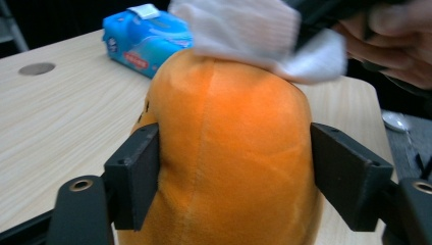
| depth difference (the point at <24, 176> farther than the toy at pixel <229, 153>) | 4.7 inches |
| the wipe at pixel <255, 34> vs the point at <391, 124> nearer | the wipe at pixel <255, 34> |
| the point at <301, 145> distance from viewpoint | 3.3 inches |
